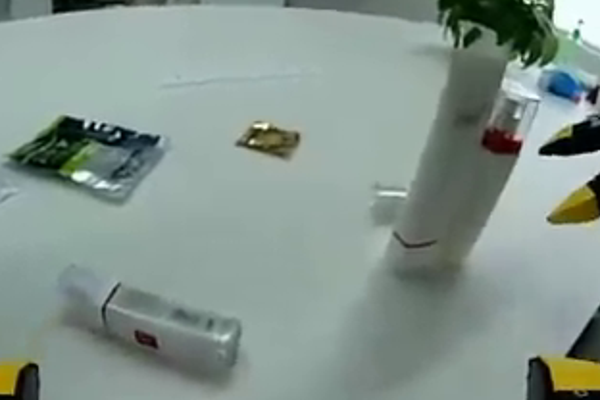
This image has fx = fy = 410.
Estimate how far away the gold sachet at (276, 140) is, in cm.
49.4
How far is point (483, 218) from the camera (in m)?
0.312
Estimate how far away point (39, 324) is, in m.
0.230
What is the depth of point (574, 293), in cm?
33.1
